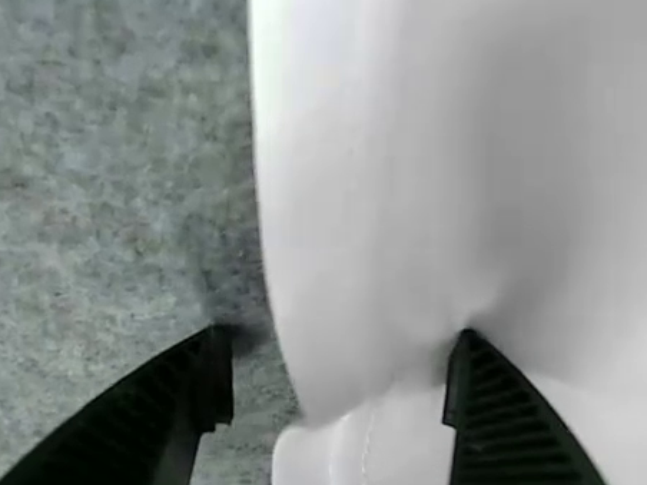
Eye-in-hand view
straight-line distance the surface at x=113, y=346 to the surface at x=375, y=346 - 2 inches.
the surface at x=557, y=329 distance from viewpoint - 5 inches.
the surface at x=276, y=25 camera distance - 3 inches.
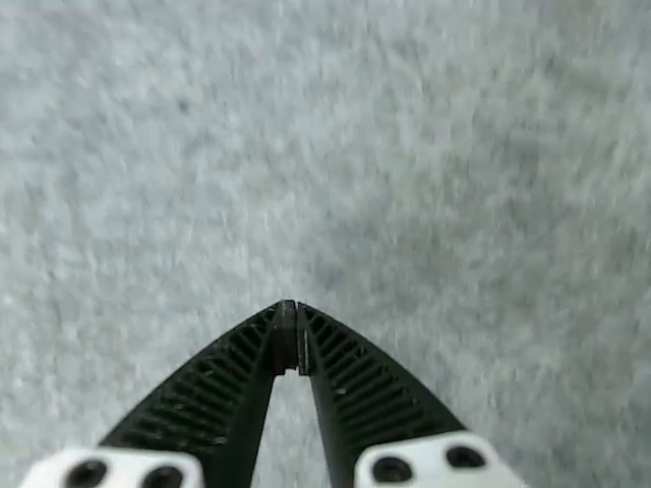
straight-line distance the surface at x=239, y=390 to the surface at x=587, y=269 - 4 inches.
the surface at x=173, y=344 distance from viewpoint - 6 inches.
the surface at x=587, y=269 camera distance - 6 inches.
